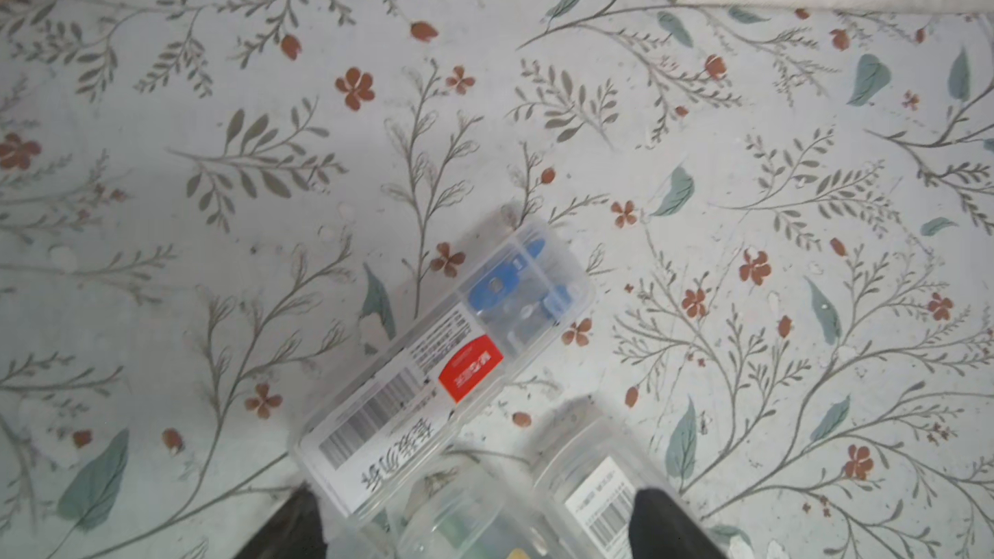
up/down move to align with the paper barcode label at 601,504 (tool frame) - down: 69mm
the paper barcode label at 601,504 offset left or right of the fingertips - right: 42mm
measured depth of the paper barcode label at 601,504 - 172mm
